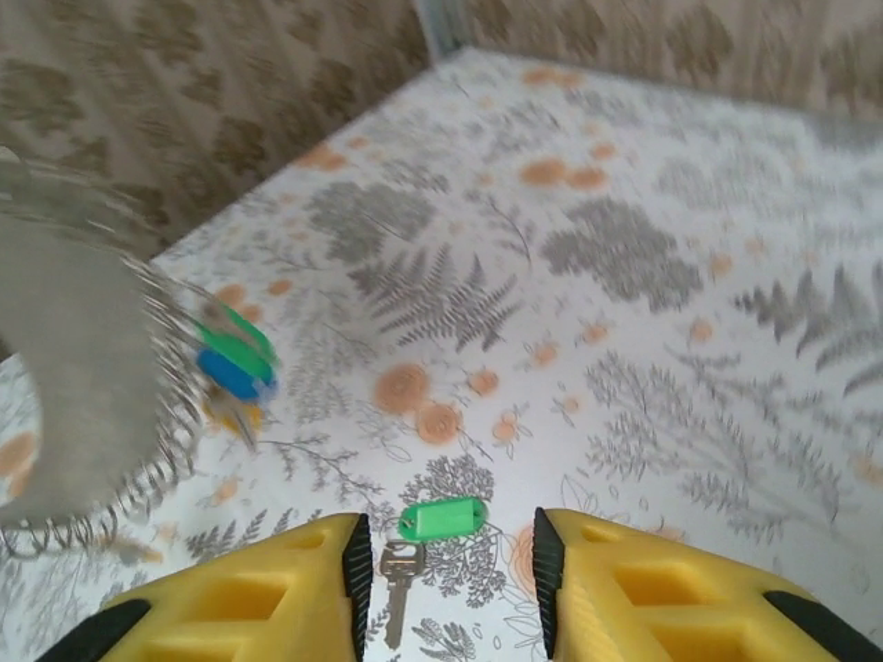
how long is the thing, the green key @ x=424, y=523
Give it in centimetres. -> 4.9
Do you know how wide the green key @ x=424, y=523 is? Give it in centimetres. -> 1.9
